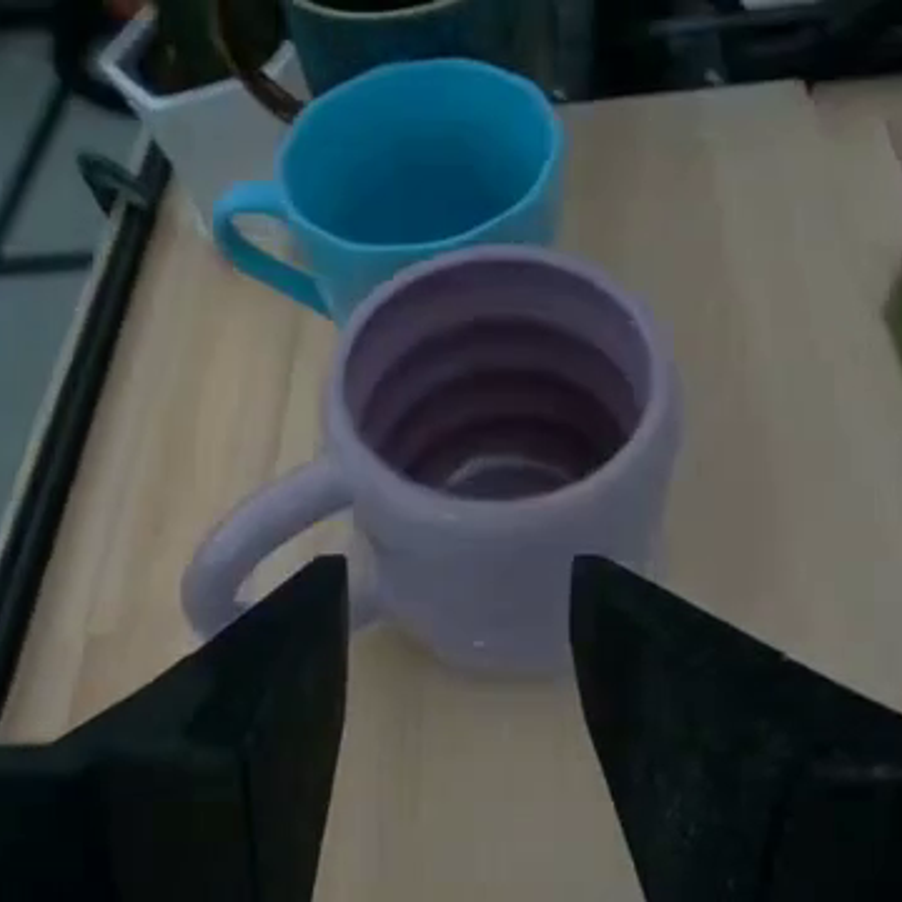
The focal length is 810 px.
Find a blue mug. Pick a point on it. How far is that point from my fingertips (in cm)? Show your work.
Where the fingertips would meet: at (474, 600), depth ≈ 11.0 cm
Blue mug: at (419, 171), depth ≈ 29.6 cm
Ahead = object depth - fingertip depth = 29.6 - 11.0 = 18.6 cm
Right of the fingertips ≈ -0.3 cm
Down from the fingertips ≈ -12.4 cm
Distance = √(ahead² + right² + down²) = √(18.6² + (-0.3)² + (-12.4)²) = 22.4 cm
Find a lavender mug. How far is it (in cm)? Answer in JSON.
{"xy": [499, 452], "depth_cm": 24.7}
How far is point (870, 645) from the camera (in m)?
0.244
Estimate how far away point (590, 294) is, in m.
0.204
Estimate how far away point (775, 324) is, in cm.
31.1
